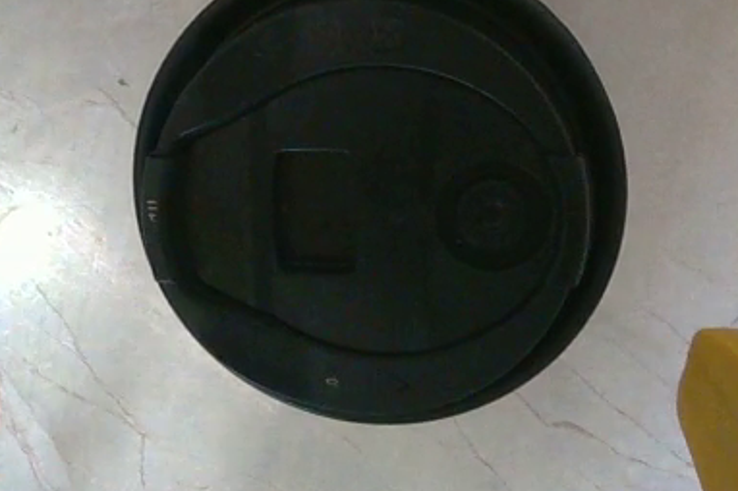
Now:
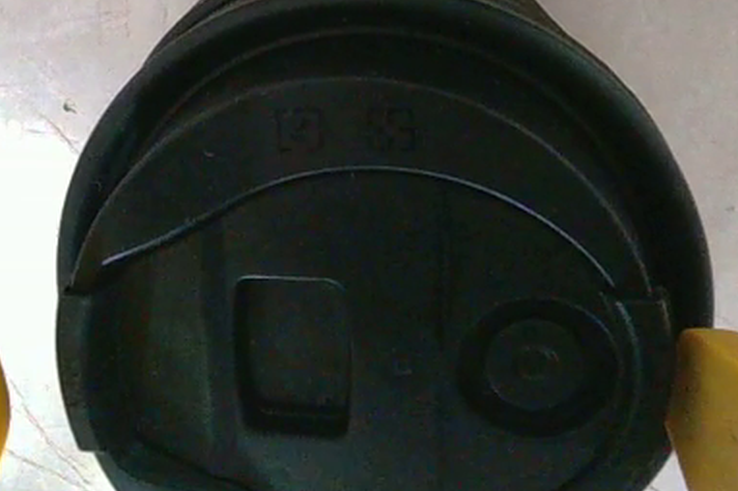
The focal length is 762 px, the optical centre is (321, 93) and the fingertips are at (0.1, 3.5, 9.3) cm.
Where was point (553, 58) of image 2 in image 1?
out of view
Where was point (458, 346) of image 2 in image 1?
[436, 201]
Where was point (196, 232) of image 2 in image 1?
[246, 116]
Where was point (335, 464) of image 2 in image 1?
[345, 297]
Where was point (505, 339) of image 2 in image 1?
[470, 195]
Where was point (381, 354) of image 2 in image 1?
[380, 207]
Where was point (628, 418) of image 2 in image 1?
[560, 249]
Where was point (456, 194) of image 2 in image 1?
[436, 84]
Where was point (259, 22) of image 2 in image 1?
out of view
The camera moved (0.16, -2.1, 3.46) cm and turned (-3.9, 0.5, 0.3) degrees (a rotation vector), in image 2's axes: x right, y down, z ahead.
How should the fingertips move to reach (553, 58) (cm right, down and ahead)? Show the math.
In image 1: out of view, so can't triangulate
Depth ≈ 9.2 cm
Right of the camera = (x − centre x) × depth / focal length = (553 − 321) × 9.2 / 762 = 2.8 cm
Down from the camera = (y − centre y) × depth / focal length = (58 − 93) × 9.2 / 762 = -0.4 cm
From the fingertips = (right, down, depth) − fingertips = (2.8, -0.4, 9.2) − (0.1, 3.5, 9.3) = (2.7, -3.9, -0.1) cm
Between the fingers? no
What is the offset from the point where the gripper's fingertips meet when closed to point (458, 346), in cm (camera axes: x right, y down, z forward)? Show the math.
In image 1: (436, 201)
Lens distortion: small
Without the rotation = (436, 201) rotated by (3.9, -0.5, -0.3) degrees = (429, 148)
Parallax in y = 148 − 346 = -198 px
Pixels from centre = 148 − 93 = 55 px
Depth = (focal length × move down − pixels from centre × move ahead) / parallax = (762 × (-2.1) − 55 × 3.46) / (-198) = (-1600.2 − 190.3) / (-198) = -1790.5 / (-198) = 9.0 cm
Right of the camera = (x − centre x) × depth / focal length = (458 − 321) × 9.0 / 762 = 1.6 cm
Down from the camera = (y − centre y) × depth / focal length = (346 − 93) × 9.0 / 762 = 3.0 cm
From the fingertips = (right, down, depth) − fingertips = (1.6, 3.0, 9.0) − (0.1, 3.5, 9.3) = (1.5, -0.5, -0.3) cm
Between the fingers? yes
